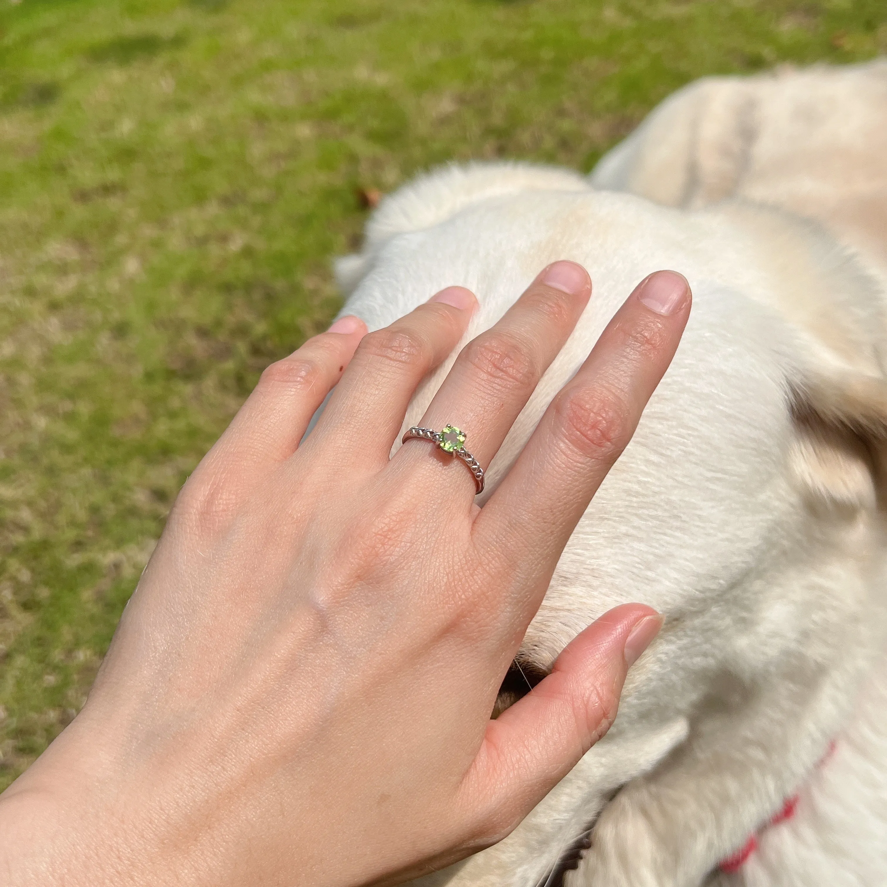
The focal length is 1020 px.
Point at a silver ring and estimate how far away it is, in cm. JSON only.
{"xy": [450, 447], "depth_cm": 22.0}
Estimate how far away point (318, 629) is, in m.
0.209
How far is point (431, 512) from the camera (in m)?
0.215
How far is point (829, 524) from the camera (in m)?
0.260
